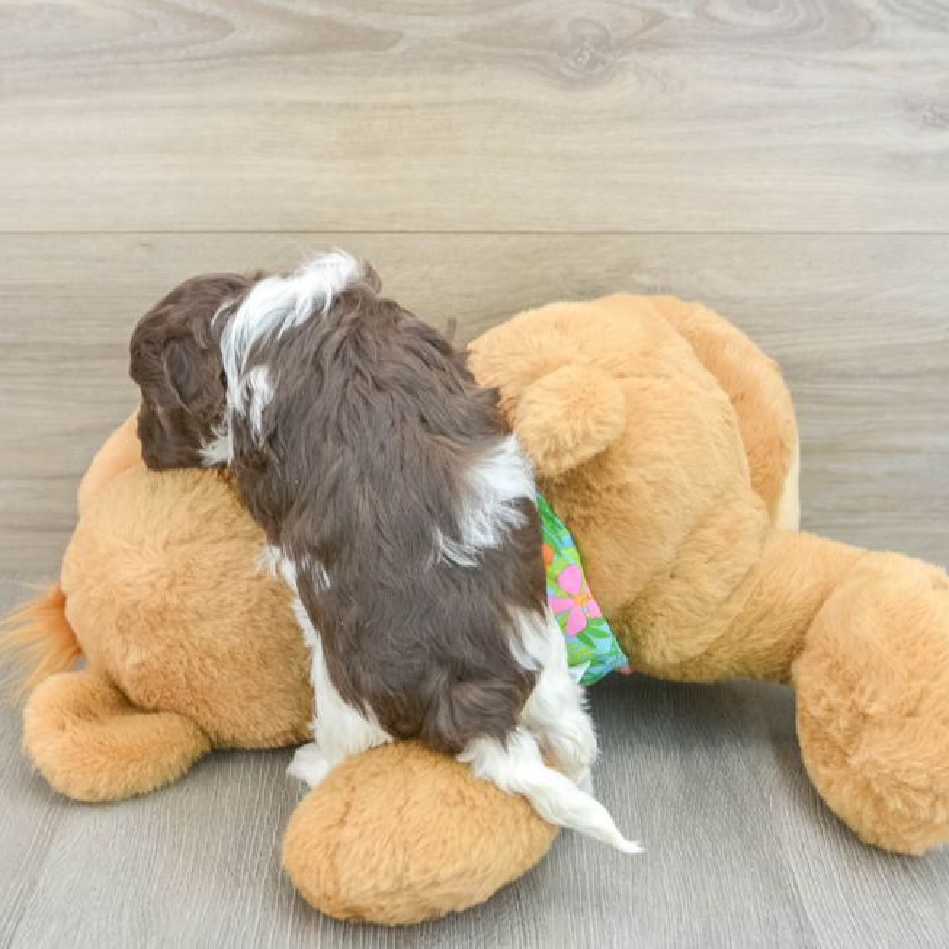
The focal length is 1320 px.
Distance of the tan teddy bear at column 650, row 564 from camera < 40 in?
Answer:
Yes.
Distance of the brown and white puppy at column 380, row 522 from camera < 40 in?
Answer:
Yes.
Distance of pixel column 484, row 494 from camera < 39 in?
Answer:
Yes.
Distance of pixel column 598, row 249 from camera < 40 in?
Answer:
Yes.
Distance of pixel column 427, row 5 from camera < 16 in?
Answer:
No.
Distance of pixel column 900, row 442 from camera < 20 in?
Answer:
No.
